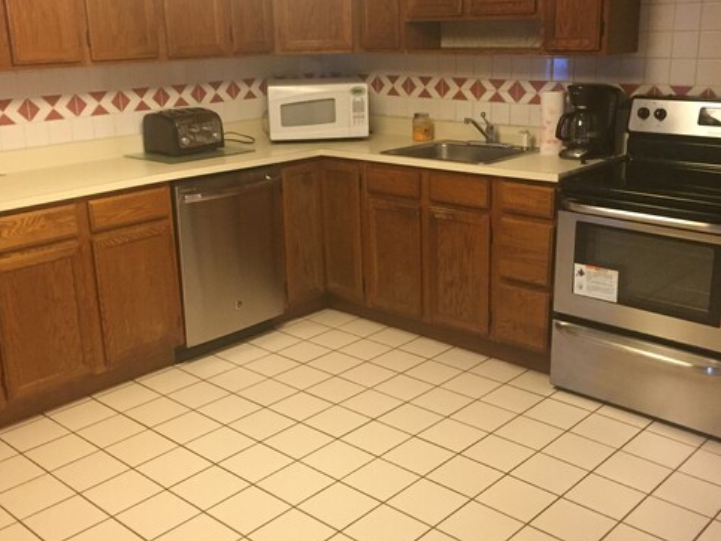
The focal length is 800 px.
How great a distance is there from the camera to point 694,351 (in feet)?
9.79

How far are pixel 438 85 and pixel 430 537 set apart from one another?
264 centimetres

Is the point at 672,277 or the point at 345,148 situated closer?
the point at 672,277

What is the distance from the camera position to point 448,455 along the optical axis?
2956mm

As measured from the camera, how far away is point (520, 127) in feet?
13.3

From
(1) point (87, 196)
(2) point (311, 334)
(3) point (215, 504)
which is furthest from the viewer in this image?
(2) point (311, 334)

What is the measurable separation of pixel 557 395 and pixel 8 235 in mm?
2315

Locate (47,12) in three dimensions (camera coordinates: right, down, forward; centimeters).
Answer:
(-132, -109, 333)

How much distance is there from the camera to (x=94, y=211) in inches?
130

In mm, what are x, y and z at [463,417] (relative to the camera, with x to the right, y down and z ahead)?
(414, 590, 3230)

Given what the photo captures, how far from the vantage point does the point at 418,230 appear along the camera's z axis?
12.7 feet

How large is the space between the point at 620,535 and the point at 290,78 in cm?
317

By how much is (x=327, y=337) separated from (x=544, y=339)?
1.14 m

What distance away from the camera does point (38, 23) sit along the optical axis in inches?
130

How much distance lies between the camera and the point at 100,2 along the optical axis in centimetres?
349

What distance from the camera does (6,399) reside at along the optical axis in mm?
3187

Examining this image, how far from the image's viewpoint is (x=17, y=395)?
3.21m

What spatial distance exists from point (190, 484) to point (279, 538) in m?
0.47

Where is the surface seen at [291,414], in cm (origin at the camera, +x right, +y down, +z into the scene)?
(-28, 59, 329)

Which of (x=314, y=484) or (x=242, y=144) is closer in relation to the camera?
(x=314, y=484)

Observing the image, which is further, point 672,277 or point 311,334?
point 311,334

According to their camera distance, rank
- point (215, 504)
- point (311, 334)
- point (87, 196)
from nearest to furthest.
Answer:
point (215, 504) < point (87, 196) < point (311, 334)

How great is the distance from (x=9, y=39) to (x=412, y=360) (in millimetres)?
2241
